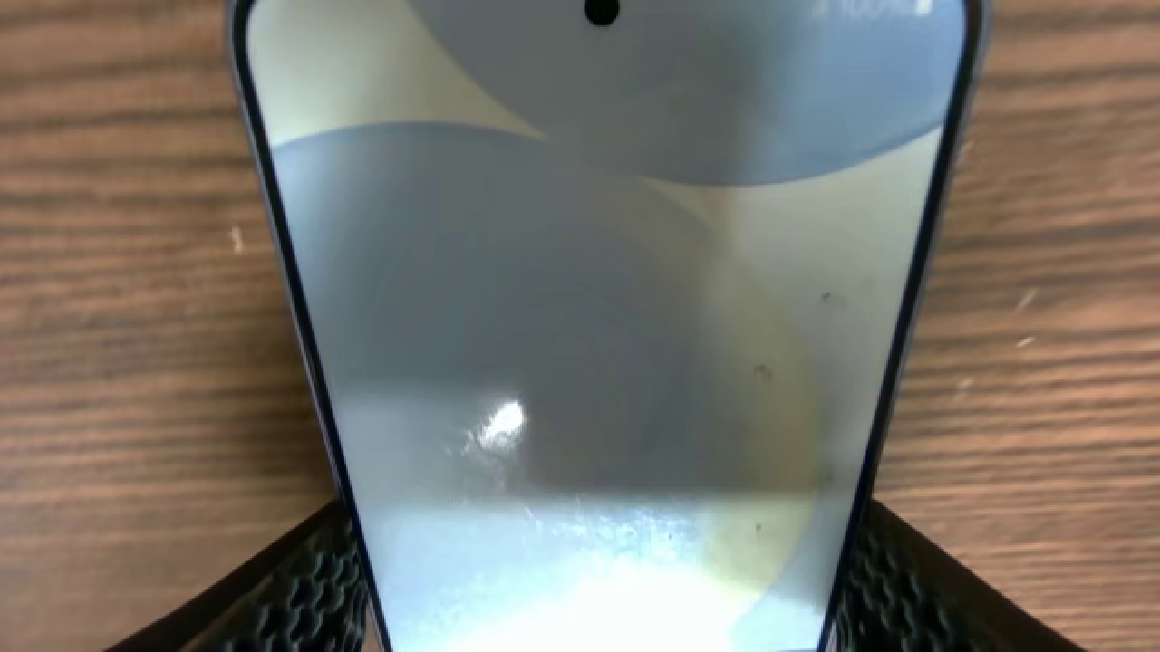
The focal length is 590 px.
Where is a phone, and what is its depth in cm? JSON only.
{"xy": [606, 191], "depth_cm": 6.5}
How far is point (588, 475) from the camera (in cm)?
8.1
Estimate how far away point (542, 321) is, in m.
0.072
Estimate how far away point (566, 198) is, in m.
0.065
